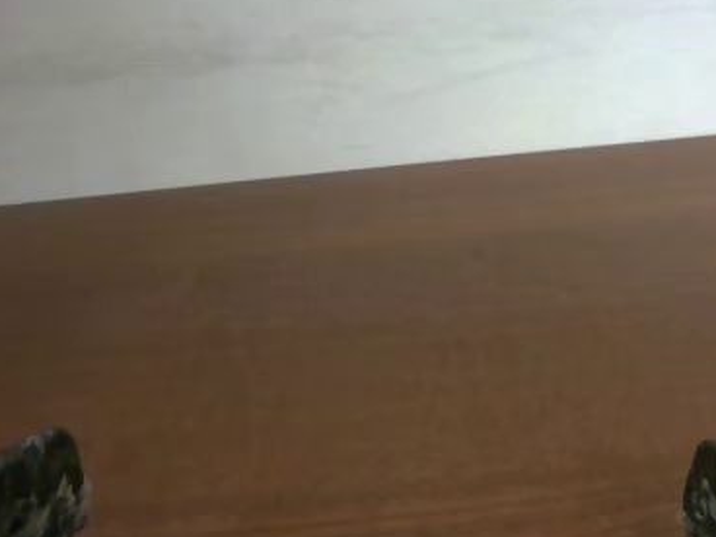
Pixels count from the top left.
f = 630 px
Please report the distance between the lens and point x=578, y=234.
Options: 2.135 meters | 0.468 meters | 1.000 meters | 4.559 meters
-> 0.468 meters
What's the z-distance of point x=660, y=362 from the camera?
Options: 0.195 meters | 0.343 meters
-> 0.343 meters
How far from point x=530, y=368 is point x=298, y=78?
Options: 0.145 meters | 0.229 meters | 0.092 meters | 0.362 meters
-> 0.362 meters
